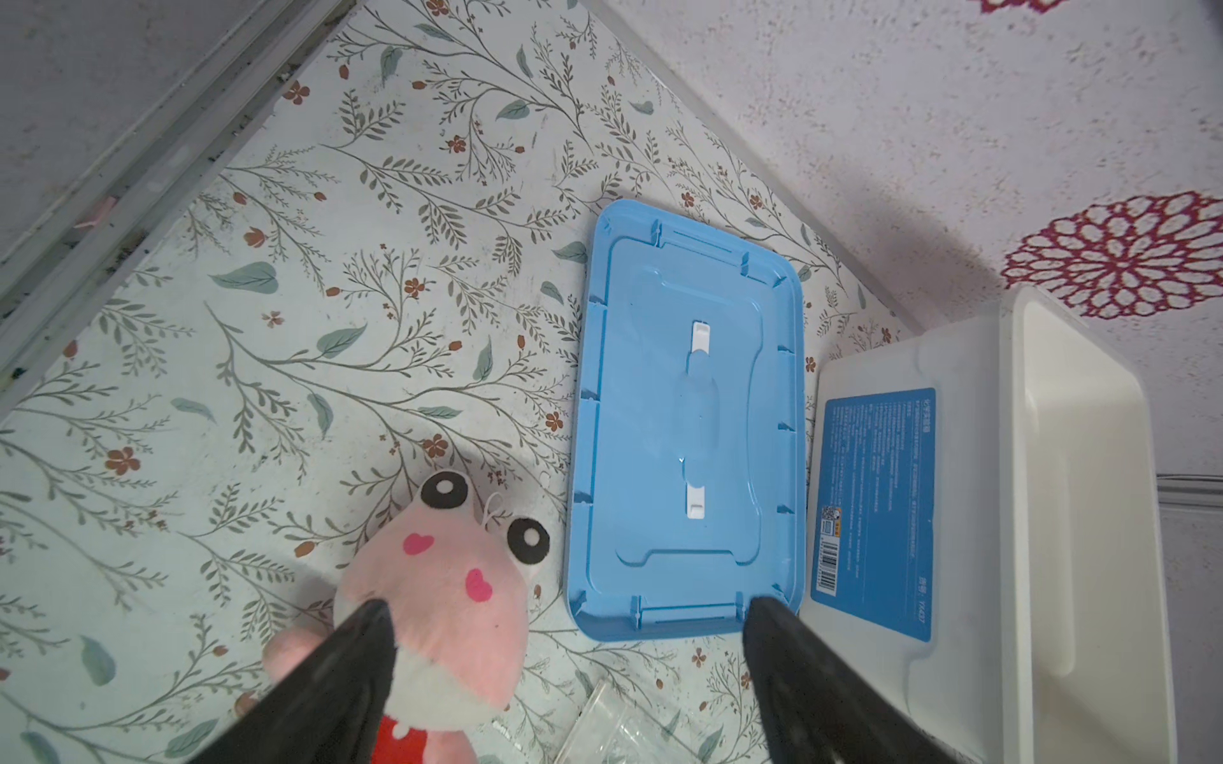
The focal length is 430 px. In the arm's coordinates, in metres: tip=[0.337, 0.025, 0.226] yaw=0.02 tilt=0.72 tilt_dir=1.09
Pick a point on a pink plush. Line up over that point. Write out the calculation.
Pink plush: pixel (448, 563)
Spot straight below the gripper: (454, 515)
Error right in the picture ~ -0.006 m
Error up in the picture ~ -0.019 m
Picture right, in the arm's axes = (cos(yaw), sin(yaw)) = (cos(0.02), sin(0.02)) = (1.000, 0.020)
Picture up, in the arm's axes = (-sin(yaw), cos(yaw)) = (-0.020, 1.000)
Move = error right * picture right + error up * picture up = -0.006 * (1.000, 0.020) + (-0.019) * (-0.020, 1.000) = (-0.006, -0.019) m
New position = tip + move = (0.337, 0.025) + (-0.006, -0.019) = (0.331, 0.006) m
Length of the move = sqrt((-0.006)**2 + (-0.019)**2) = 0.01992 m
Lined up before the move (within 0.02 m)? 0.01992 < 0.02, so yes
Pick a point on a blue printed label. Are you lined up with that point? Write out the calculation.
Blue printed label: pixel (872, 577)
Spot straight below the gripper: (454, 515)
Error right in the picture ~ 0.337 m
Error up in the picture ~ -0.063 m
Picture right, in the arm's axes = (cos(yaw), sin(yaw)) = (cos(0.02), sin(0.02)) = (1.000, 0.020)
Picture up, in the arm's axes = (-sin(yaw), cos(yaw)) = (-0.020, 1.000)
Move = error right * picture right + error up * picture up = 0.337 * (1.000, 0.020) + (-0.063) * (-0.020, 1.000) = (0.338, -0.056) m
New position = tip + move = (0.337, 0.025) + (0.338, -0.056) = (0.675, -0.031) m
Length of the move = sqrt(0.338**2 + (-0.056)**2) = 0.343 m
Lined up (within 0.02 m)? 0.343 >= 0.02, so no
